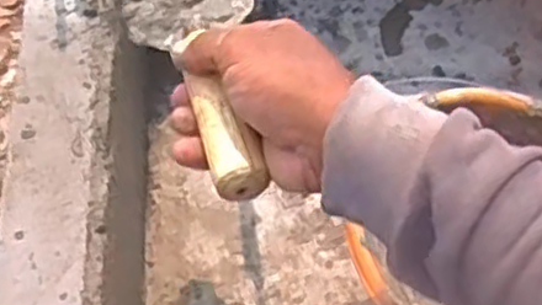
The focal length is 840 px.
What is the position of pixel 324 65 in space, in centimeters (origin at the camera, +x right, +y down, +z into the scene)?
(2.8, -4.6, 44.5)

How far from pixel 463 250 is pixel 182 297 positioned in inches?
20.13

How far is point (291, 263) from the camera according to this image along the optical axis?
0.896m

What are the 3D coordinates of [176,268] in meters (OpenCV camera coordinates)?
(-0.100, 0.123, 0.891)

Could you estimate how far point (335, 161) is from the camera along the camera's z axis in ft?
1.420

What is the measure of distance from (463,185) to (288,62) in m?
0.108

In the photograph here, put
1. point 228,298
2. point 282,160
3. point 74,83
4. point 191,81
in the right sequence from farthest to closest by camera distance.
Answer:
point 228,298, point 74,83, point 191,81, point 282,160

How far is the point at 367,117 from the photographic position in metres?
0.426

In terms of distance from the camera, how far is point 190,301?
87.3 cm

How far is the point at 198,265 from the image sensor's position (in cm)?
89.4

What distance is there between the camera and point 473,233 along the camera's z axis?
406mm

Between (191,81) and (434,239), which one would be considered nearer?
(434,239)

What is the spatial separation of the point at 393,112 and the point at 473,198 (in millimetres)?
58

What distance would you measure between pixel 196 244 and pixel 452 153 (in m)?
0.534

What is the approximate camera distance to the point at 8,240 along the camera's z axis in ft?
2.145

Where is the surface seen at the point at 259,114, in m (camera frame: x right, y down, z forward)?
(-0.006, -0.020, 0.447)

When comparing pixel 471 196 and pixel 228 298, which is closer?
pixel 471 196

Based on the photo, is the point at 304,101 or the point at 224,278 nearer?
the point at 304,101

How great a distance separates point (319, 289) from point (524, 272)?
497mm

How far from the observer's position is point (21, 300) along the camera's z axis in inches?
24.86

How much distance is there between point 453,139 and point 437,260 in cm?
5.9

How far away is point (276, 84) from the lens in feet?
1.426

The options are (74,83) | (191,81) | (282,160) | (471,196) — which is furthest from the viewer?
(74,83)
